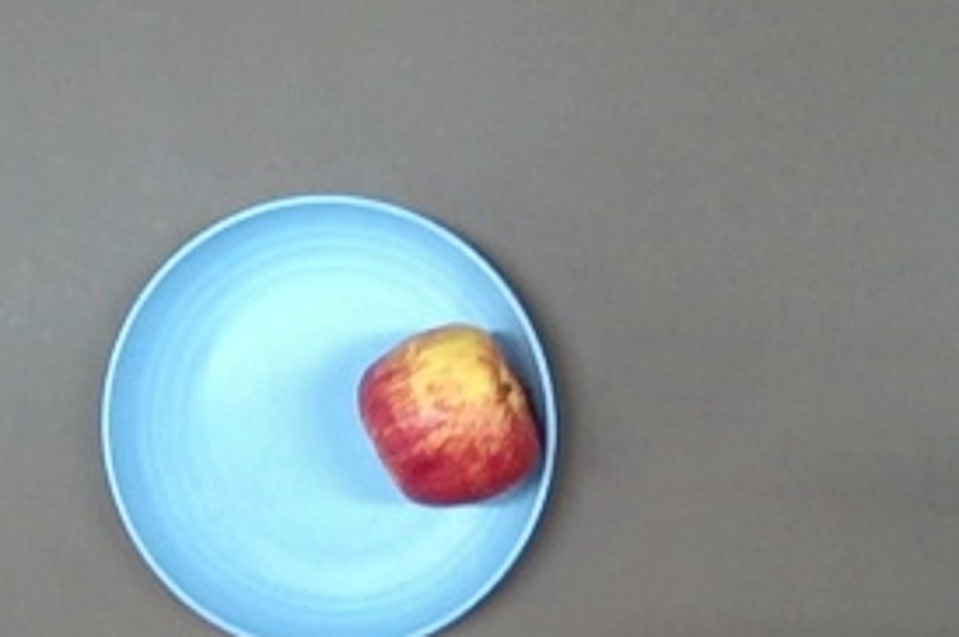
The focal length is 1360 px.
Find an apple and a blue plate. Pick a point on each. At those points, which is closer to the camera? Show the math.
Apple: pixel (449, 411), depth ~ 53.0 cm
Blue plate: pixel (250, 446), depth ~ 61.3 cm
Compare the depths: 53.0 < 61.3
Closer: apple
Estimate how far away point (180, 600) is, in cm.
63.2
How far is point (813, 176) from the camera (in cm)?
57.9
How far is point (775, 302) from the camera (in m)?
0.587
